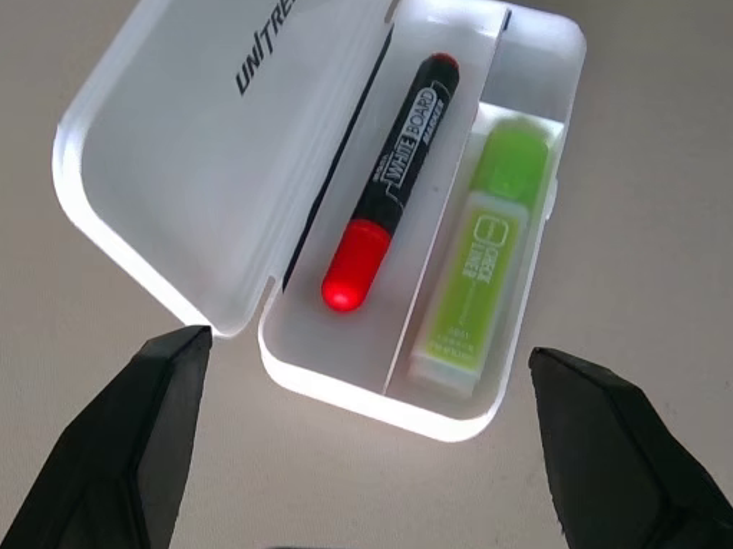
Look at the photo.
the lime-green highlighter width estimate ... 2.4cm
the red-capped marker width estimate ... 1.6cm
viewer distance to the case ... 17.2cm
